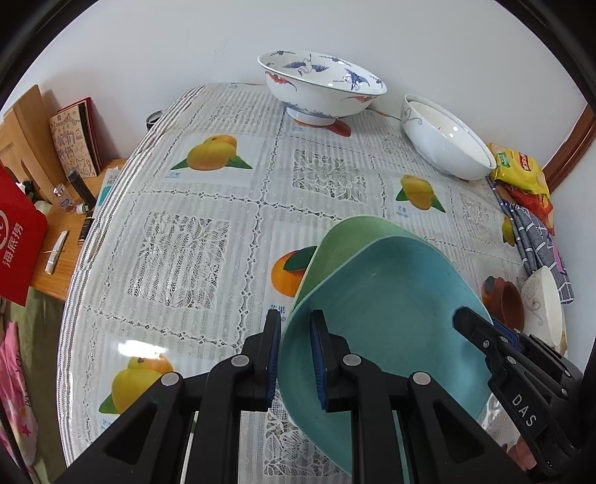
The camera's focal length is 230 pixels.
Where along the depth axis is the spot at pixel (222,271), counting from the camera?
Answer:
16.9 cm
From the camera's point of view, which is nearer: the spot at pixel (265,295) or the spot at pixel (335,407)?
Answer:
The spot at pixel (335,407)
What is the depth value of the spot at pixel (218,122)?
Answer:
25.2 cm
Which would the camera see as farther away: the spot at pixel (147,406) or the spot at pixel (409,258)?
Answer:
The spot at pixel (409,258)
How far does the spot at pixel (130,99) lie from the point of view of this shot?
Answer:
30.6 cm
